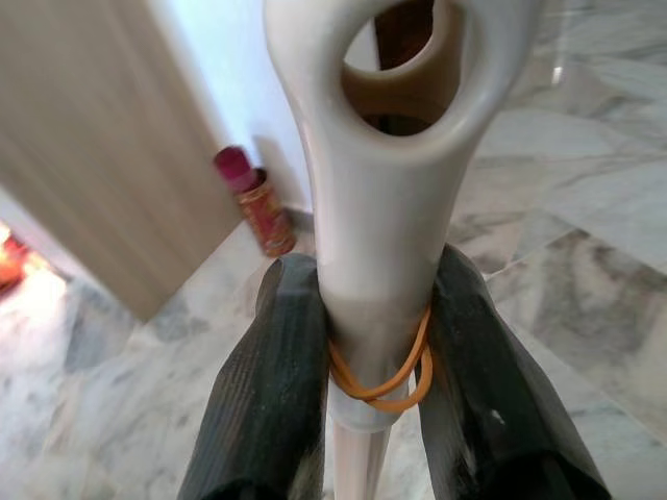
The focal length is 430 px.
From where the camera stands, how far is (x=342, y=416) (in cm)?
9.5

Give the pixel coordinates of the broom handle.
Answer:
[381, 208]

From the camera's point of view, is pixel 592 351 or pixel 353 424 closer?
pixel 353 424

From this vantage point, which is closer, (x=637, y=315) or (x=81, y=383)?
(x=637, y=315)

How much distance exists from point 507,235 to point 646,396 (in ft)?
1.422

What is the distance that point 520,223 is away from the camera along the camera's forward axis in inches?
42.12

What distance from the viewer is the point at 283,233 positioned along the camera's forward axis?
1.140m

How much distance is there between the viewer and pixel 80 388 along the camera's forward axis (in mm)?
1019

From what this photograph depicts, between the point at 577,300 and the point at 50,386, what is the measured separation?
125.3 cm

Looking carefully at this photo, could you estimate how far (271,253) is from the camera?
3.827ft

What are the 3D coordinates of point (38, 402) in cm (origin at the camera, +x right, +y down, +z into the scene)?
(-72.4, 37.2, 101.9)

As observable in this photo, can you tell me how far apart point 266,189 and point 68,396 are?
0.687 m

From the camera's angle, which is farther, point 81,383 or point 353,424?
point 81,383

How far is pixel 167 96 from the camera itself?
3.296 ft

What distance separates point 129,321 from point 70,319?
20.9 cm

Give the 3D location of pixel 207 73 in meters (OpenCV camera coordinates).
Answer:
(-0.298, -0.401, 0.968)

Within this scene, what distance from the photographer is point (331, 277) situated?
7.1cm

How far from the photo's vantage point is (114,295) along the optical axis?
1.012 metres

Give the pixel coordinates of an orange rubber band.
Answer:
(398, 379)
